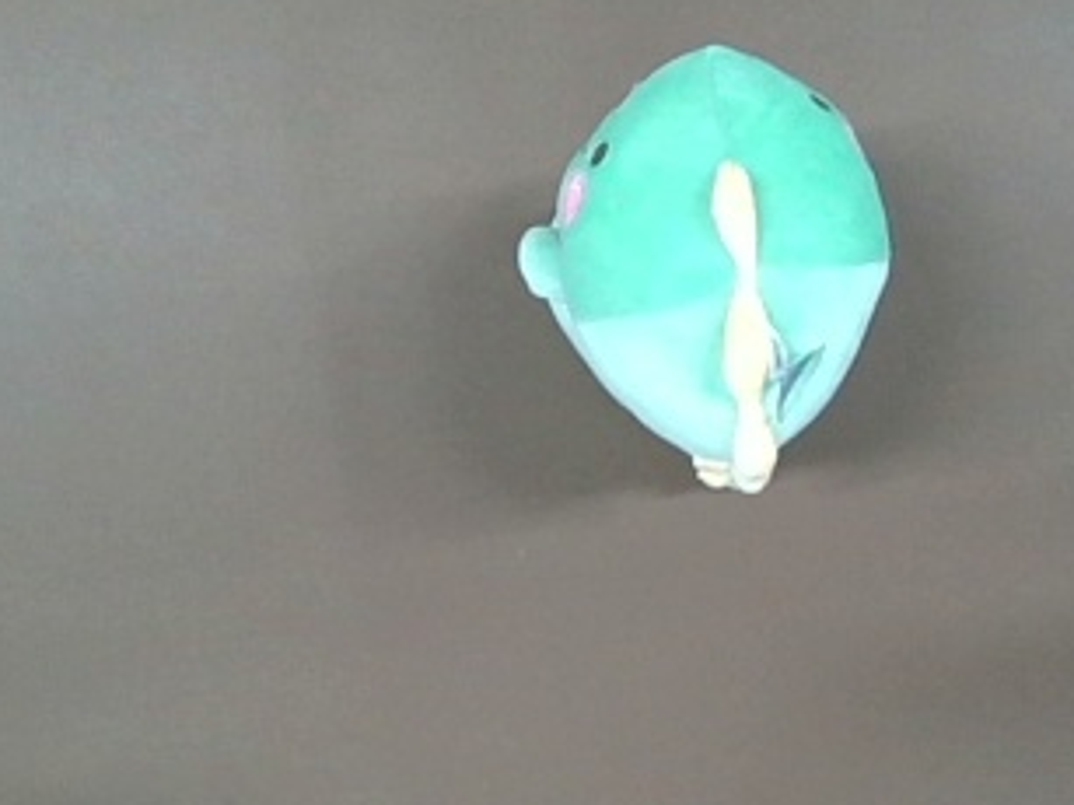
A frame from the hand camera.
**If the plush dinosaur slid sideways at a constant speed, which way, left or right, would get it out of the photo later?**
Left.

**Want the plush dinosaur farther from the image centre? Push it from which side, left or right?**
Left.

